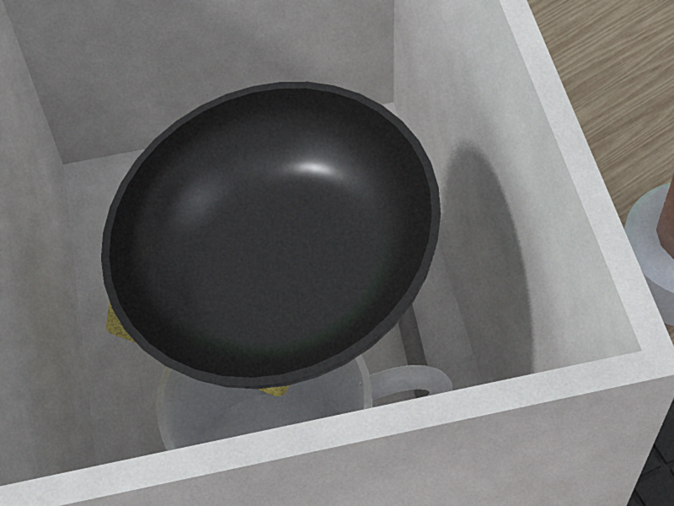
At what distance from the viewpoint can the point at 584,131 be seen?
2.127 feet

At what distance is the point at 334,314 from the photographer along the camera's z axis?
1.375 ft

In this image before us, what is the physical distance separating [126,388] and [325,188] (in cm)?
17.9

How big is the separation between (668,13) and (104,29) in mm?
328

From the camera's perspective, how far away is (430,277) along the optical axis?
1.958ft

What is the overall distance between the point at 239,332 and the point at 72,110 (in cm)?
23.6

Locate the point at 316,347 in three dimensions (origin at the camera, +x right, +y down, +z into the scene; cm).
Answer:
(-0.7, 3.2, 41.1)

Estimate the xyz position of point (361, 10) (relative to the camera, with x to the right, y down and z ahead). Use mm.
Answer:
(12, -120, 597)

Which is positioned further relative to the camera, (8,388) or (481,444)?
(8,388)

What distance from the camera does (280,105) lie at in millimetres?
444

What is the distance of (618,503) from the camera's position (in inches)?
15.62

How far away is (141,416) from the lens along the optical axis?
561 mm

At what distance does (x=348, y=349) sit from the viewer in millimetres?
382

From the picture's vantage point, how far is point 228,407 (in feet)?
1.824

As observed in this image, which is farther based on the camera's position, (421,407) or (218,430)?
(218,430)

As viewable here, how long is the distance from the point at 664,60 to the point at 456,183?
8.18 inches

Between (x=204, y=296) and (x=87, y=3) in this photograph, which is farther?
(x=87, y=3)

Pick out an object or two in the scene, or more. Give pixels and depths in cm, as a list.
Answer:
- bowl [271, 234]: 44.0 cm
